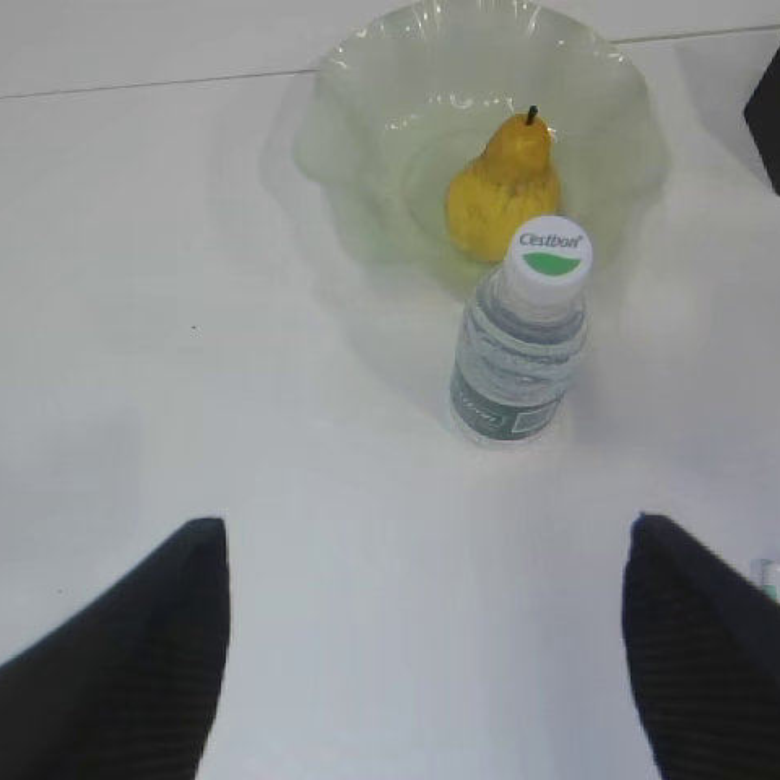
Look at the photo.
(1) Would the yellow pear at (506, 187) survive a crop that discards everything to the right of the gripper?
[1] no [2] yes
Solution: [1]
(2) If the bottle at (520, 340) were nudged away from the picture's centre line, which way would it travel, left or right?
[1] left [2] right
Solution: [2]
